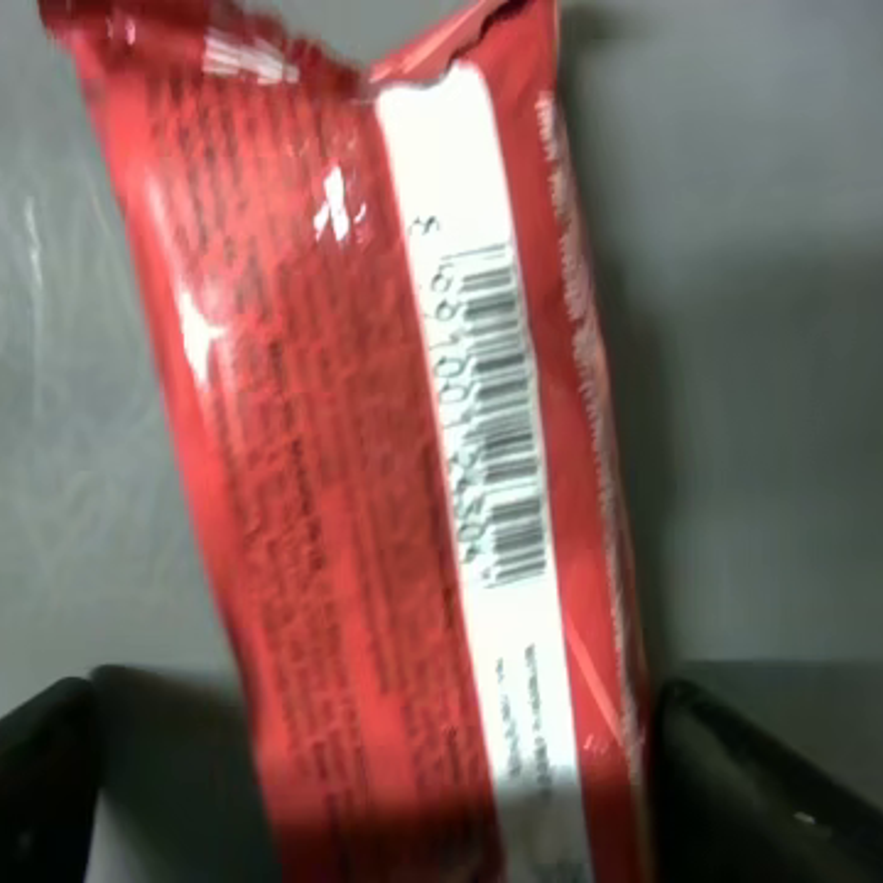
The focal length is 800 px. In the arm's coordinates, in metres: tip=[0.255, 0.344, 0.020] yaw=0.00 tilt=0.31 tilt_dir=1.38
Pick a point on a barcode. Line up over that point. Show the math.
Barcode: at (504, 555)
Going straight down, the gripper lands at: (357, 724)
Gap right in the image ≈ 0.014 m
Gap up in the image ≈ 0.025 m
Image right, in the arm's axes = (cos(yaw), sin(yaw)) = (cos(0.00), sin(0.00)) = (1.000, 0.000)
Image up, in the arm's axes = (-sin(yaw), cos(yaw)) = (0.000, 1.000)
Move = gap right * image right + gap up * image up = 0.014 * (1.000, 0.000) + 0.025 * (0.000, 1.000) = (0.014, 0.025) m
Target = tip + move = (0.255, 0.344) + (0.014, 0.025) = (0.269, 0.369) m
Distance to move = sqrt(0.014^2 + 0.025^2) = 0.029 m
Lined up before the move (within 0.02 m)? 0.029 >= 0.02, so no
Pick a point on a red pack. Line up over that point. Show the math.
Red pack: at (347, 197)
Going straight down, the gripper lands at: (357, 724)
Gap right in the image ≈ -0.002 m
Gap up in the image ≈ 0.059 m
Image right, in the arm's axes = (cos(yaw), sin(yaw)) = (cos(0.00), sin(0.00)) = (1.000, 0.000)
Image up, in the arm's axes = (-sin(yaw), cos(yaw)) = (0.000, 1.000)
Move = gap right * image right + gap up * image up = -0.002 * (1.000, 0.000) + 0.059 * (0.000, 1.000) = (-0.002, 0.059) m
Target = tip + move = (0.255, 0.344) + (-0.002, 0.059) = (0.253, 0.403) m
Distance to move = sqrt((-0.002)^2 + 0.059^2) = 0.059 m
Lined up before the move (within 0.02 m)? 0.059 >= 0.02, so no
